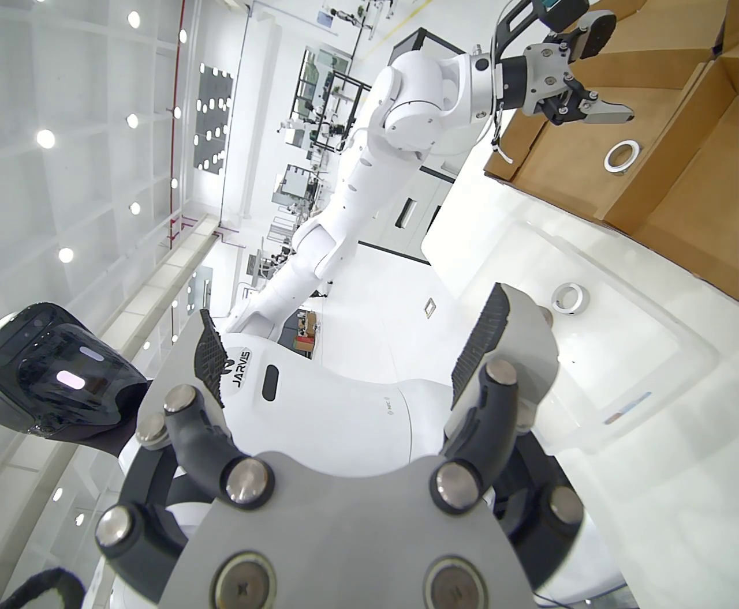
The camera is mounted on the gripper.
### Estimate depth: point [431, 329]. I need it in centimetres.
218.1 centimetres

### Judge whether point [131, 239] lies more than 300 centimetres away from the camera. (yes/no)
yes

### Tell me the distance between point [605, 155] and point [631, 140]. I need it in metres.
0.039 metres

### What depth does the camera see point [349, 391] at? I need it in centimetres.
51.5 centimetres

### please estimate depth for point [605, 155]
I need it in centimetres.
40.7 centimetres

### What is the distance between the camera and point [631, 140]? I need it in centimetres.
37.2 centimetres

